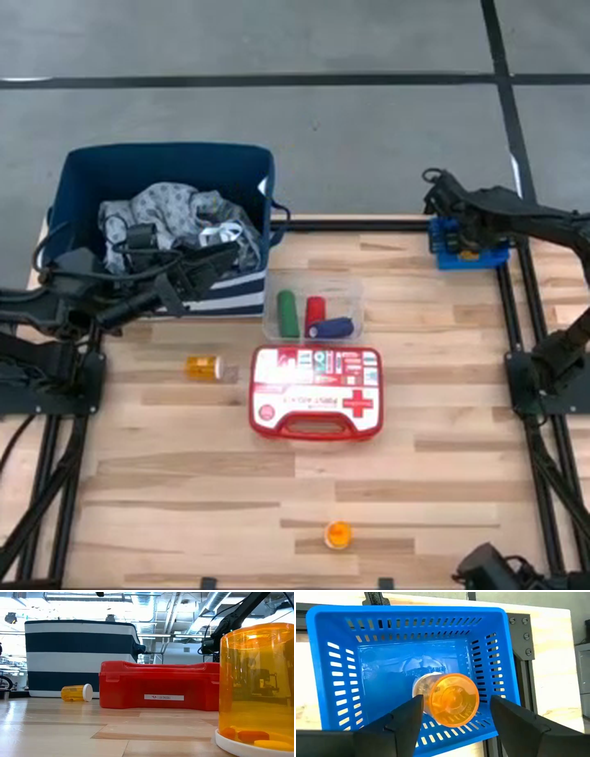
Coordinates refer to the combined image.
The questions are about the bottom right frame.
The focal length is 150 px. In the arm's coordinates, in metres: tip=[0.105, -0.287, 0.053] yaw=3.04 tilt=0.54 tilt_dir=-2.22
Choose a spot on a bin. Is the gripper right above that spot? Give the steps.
Bin: at (413, 661)
Going straight down, the gripper lands at: (457, 700)
Offset right in the image ≈ -0.026 m
Offset up in the image ≈ 0.040 m
Image right, in the arm's axes = (cos(yaw), sin(yaw)) = (cos(3.04), sin(3.04)) = (-0.995, 0.101)
Image up, in the arm's axes = (-sin(yaw), cos(yaw)) = (-0.101, -0.995)
Move = offset right × image right + offset up × image up = -0.026 × (-0.995, 0.101) + 0.040 × (-0.101, -0.995) = (0.022, -0.042) m
Target = tip + move = (0.105, -0.287) + (0.022, -0.042) = (0.127, -0.329) m
Distance to move = √(0.022² + (-0.042)²) = 0.047 m
Lined up (within 0.02 m)? 0.047 ≥ 0.02, so no
